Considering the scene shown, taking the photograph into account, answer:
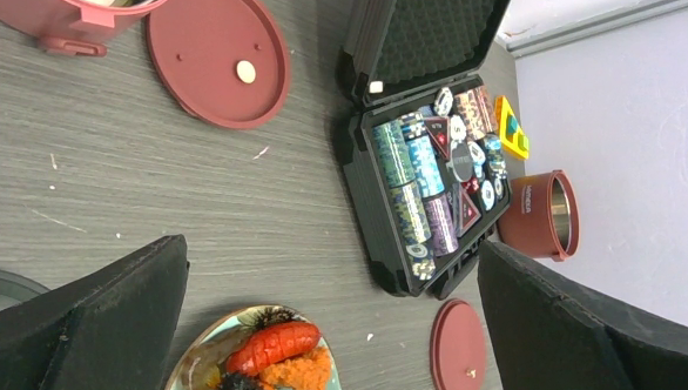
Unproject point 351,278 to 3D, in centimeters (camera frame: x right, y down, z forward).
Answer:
(0.8, 9.2, 55.9)

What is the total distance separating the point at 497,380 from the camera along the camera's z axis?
0.79m

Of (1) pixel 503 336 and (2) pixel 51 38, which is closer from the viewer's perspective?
(1) pixel 503 336

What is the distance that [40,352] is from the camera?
0.08m

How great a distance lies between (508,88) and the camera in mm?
1014

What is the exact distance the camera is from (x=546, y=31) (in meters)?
1.00

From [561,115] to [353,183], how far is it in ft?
2.05

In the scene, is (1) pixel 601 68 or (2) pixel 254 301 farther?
(1) pixel 601 68

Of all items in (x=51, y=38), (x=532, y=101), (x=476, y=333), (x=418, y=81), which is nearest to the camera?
(x=51, y=38)

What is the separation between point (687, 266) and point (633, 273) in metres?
0.08

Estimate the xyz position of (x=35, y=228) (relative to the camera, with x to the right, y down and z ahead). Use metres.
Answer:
(-0.200, 0.022, 0.325)

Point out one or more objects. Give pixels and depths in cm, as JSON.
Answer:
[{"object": "sausage", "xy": [274, 345], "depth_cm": 41.6}]

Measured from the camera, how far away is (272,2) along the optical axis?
519 millimetres

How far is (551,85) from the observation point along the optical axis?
3.337ft

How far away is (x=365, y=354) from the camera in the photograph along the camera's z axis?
56.0cm

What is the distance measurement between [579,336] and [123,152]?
0.36 metres

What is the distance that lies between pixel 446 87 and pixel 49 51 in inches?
18.38

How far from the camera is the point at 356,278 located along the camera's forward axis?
1.851 ft
